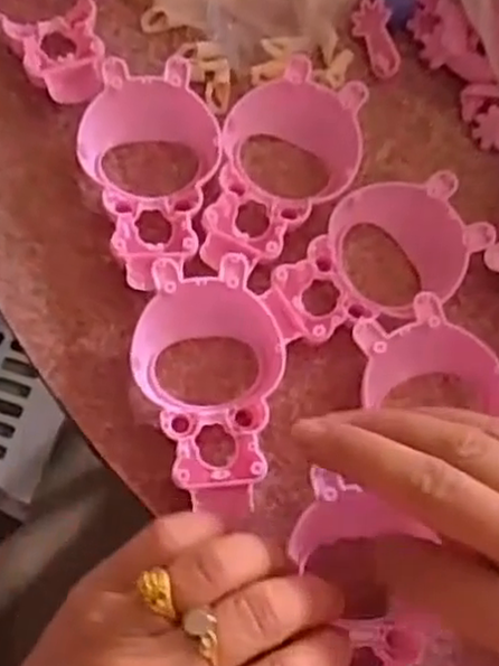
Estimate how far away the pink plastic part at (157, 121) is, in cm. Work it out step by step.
Edges: (148, 76), (148, 290)
Actual size ≈ 9.5 cm
Size in pixels = 290 - 76 = 214 px
Focal length ≈ 810 px
Distance from the camera = focal length · actual size / size in pixels = 810 · 9.5 / 214 = 36.0 cm
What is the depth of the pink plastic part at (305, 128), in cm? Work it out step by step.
Edges: (301, 55), (252, 266)
Actual size ≈ 9.8 cm
Size in pixels = √((301 - 252)² + (266 - 55)²) = 217 px
Distance from the camera = focal length · actual size / size in pixels = 810 · 9.8 / 217 = 36.6 cm
